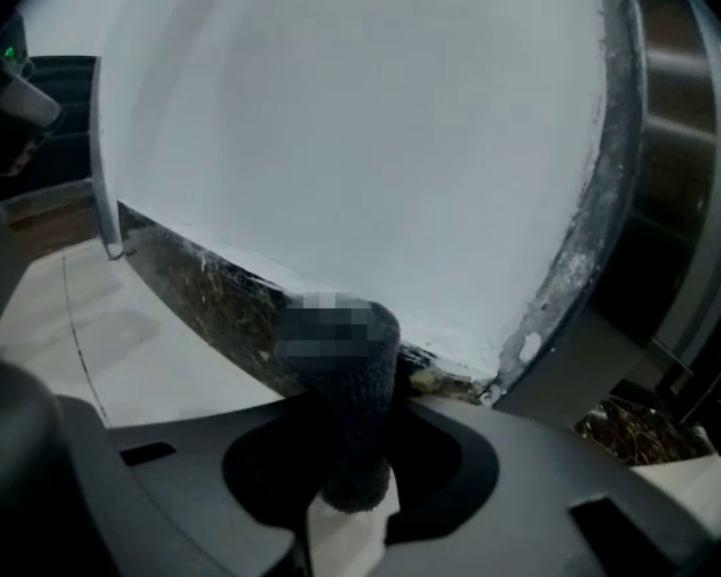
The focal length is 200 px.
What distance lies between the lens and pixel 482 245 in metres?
0.095

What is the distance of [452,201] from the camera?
9.2 cm

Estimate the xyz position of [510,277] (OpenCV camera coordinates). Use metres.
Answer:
(0.083, -0.006, 0.095)

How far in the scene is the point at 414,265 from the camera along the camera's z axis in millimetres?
108

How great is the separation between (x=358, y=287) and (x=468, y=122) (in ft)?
0.360

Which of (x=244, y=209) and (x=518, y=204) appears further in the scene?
(x=244, y=209)

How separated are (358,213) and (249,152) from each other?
3.86 inches

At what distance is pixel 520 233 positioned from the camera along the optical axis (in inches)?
3.36

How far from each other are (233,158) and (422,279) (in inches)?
6.53

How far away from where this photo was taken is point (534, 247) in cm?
8.5

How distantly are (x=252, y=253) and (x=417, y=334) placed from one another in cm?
13.2

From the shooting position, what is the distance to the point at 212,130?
0.121 meters

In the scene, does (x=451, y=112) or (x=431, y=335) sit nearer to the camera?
(x=451, y=112)

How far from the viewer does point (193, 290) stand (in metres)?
0.167

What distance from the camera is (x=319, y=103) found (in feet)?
0.303

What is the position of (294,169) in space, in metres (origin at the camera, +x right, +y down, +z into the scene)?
(-0.042, -0.076, 0.113)
